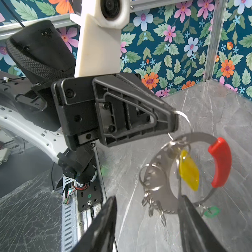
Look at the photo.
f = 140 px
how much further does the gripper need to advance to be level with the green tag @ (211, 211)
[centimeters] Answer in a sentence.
To be level with the green tag @ (211, 211), the gripper must still advance 16.6 cm.
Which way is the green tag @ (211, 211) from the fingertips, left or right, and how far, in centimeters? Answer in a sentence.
The TCP must translate sideways to align with the green tag @ (211, 211), by 16.9 cm to the right.
